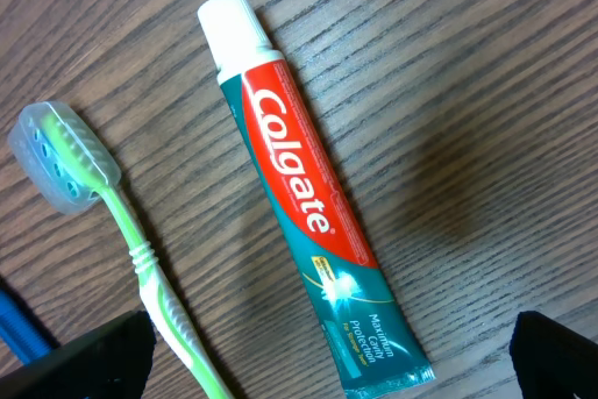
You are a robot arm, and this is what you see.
how far left right up down to get on the green toothbrush
In centimeters, please. Roughly is fine. Just the number. Positive means right and down.

(-9, -3)

Which way to the toothpaste tube from the tool tip, left or right?

right

Along the direction of approach, how far does the green toothbrush lie ahead of the tips (centimeters)? Roughly is fine. Just the number.

5

